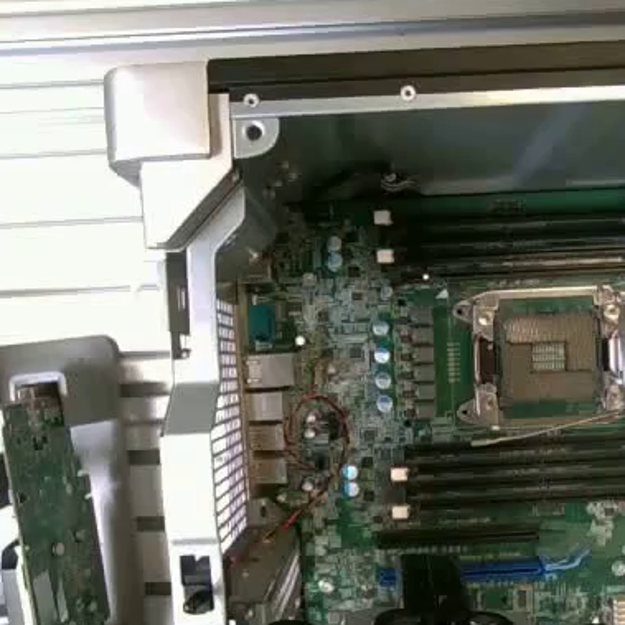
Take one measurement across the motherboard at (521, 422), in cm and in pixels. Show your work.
Actual size ≈ 23.9 cm
Endpoints: (516, 196), (526, 621)
Apparent size = √((526 - 516)² + (621 - 196)²) = 425 px
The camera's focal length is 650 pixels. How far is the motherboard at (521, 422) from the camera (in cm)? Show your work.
Distance = focal length · actual size / apparent size = 650 · 23.9 / 425 = 36.6 cm
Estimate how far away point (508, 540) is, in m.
0.361
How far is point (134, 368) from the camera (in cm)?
38.0
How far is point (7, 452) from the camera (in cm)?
29.4
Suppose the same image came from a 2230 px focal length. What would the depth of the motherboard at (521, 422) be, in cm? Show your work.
Distance = focal length · actual size / apparent size = 2230 · 23.9 / 425 = 125.4 cm
